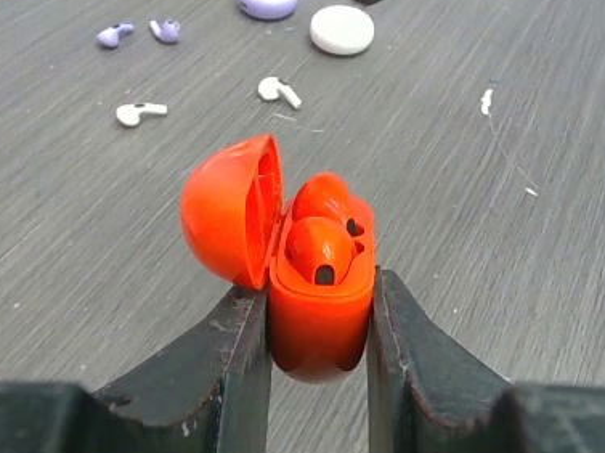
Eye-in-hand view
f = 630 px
farther item, the red earbud seen at 320,246 vs the white earbud seen at 270,87	The white earbud
range the red earbud seen at 320,246 to the white earbud seen at 270,87	34 centimetres
